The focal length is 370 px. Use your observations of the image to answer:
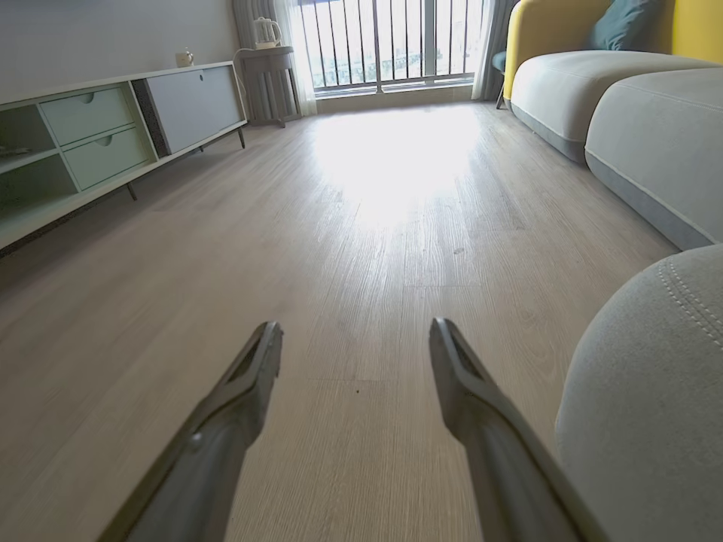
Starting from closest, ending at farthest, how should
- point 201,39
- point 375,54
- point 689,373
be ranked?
1. point 689,373
2. point 201,39
3. point 375,54

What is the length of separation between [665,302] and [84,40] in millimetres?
2316

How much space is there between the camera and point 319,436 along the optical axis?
571mm

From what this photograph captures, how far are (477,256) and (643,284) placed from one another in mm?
687

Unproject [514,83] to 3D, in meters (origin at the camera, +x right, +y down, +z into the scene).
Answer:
(0.927, -1.133, 2.245)

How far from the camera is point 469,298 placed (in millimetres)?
830

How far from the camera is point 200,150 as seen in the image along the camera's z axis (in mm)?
2545

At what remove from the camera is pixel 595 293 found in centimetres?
80.1

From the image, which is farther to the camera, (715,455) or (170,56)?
(170,56)

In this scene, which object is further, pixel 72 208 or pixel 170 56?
pixel 170 56

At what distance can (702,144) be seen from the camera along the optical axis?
760 millimetres

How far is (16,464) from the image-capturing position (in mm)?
573

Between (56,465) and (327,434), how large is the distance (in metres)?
0.44

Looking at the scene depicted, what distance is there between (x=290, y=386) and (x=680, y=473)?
0.56m

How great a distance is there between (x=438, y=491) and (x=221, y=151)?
2510 mm

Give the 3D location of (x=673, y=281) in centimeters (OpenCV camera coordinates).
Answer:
(23.3, 0.8, 27.8)

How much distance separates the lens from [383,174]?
1670 millimetres

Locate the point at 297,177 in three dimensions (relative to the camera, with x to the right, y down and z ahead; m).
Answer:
(-0.310, -0.450, 1.773)

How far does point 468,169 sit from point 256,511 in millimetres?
1464

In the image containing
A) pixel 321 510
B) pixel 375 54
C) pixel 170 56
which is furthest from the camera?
pixel 375 54

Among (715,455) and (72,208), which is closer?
(715,455)

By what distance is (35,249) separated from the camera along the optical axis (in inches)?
53.53

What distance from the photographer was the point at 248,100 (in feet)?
10.06
